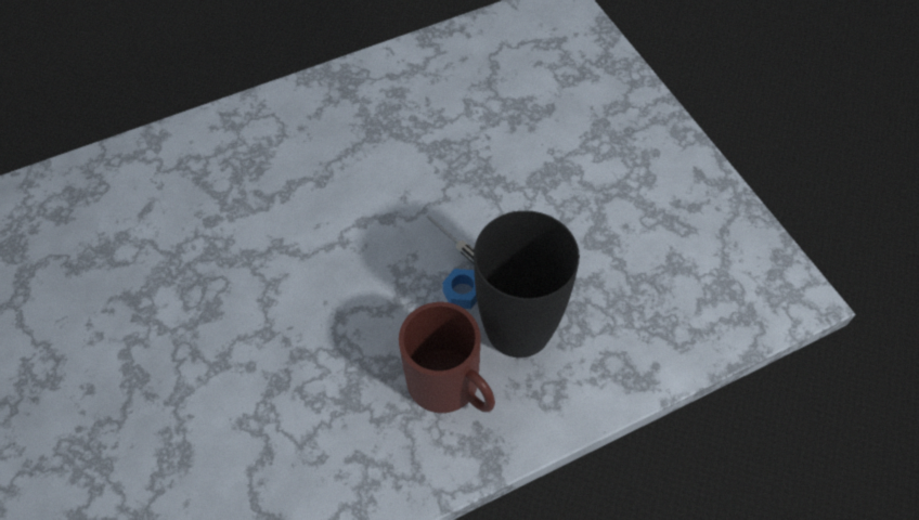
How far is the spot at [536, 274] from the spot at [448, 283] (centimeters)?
10 centimetres
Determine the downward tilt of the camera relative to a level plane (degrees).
59°
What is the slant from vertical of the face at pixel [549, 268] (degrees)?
5°
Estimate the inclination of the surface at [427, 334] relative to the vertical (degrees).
1°
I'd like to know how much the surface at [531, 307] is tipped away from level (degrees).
89°
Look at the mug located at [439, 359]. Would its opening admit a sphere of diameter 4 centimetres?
yes
